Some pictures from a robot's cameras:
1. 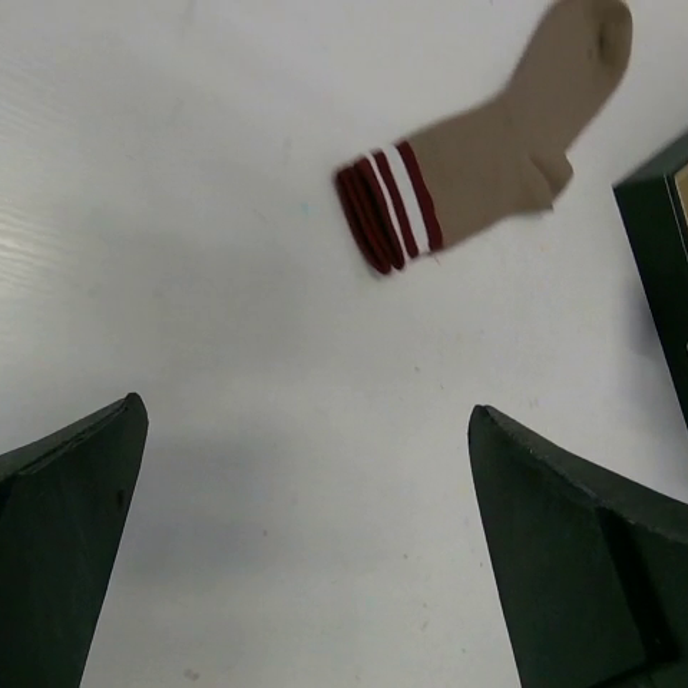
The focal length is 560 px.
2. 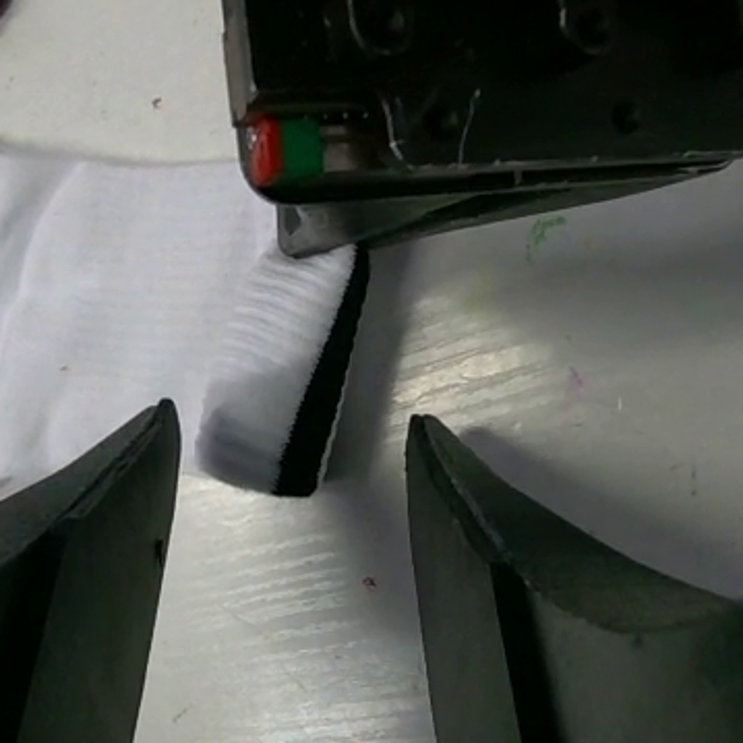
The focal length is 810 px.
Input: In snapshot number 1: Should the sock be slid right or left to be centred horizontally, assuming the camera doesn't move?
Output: Left
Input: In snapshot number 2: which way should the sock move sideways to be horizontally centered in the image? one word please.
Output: Right
